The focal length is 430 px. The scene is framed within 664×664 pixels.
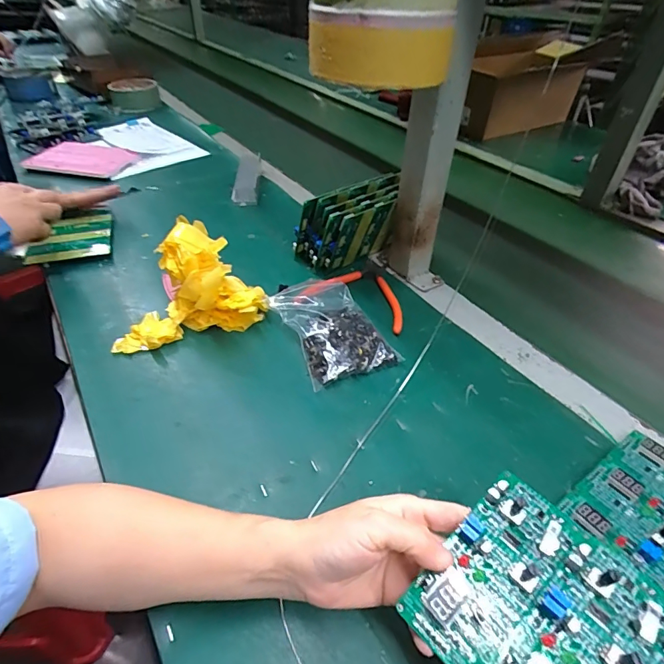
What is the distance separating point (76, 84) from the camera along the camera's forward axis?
107.8cm

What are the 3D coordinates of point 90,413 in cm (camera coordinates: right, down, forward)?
(-22.7, 7.7, 40.7)

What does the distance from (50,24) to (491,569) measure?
1602 millimetres

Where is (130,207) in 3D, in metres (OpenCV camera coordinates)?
(-0.346, -0.213, 0.744)

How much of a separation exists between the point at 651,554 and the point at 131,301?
56.8 centimetres

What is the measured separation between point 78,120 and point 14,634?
966mm

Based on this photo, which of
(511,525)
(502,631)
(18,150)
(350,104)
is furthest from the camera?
(350,104)

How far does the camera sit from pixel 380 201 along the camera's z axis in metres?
0.537

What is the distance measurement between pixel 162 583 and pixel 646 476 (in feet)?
1.246

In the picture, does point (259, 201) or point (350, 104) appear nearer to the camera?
point (259, 201)

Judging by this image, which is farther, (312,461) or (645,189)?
(645,189)

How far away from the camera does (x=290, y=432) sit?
0.396 meters

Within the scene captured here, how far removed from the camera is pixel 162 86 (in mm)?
1049

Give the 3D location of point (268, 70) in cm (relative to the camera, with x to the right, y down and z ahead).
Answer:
(-17.8, -73.3, 121.6)

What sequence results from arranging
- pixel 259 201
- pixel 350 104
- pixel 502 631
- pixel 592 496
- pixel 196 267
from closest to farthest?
1. pixel 502 631
2. pixel 592 496
3. pixel 196 267
4. pixel 259 201
5. pixel 350 104

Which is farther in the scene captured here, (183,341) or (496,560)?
(183,341)

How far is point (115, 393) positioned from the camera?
1.400ft

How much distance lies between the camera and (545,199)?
76.9cm

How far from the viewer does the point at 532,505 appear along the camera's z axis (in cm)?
25.9

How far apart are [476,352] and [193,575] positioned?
348mm

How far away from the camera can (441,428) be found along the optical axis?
1.339 feet

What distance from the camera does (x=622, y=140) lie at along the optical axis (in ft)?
2.290

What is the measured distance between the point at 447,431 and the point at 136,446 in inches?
11.07
